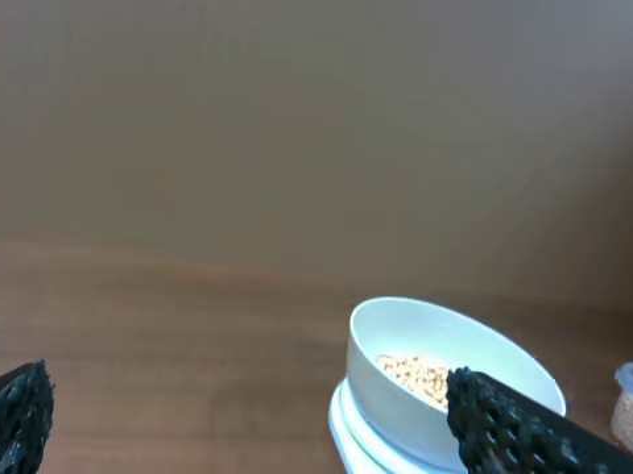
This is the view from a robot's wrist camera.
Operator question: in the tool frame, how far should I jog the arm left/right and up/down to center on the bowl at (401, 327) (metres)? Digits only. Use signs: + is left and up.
[-0.138, -0.193]
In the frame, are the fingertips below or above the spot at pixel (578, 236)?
below
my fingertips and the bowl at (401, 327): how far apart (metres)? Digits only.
0.359
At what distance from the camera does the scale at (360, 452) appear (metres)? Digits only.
0.329
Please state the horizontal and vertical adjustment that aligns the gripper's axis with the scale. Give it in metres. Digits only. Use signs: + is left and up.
[-0.077, -0.221]
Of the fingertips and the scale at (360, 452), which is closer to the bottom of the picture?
the scale at (360, 452)
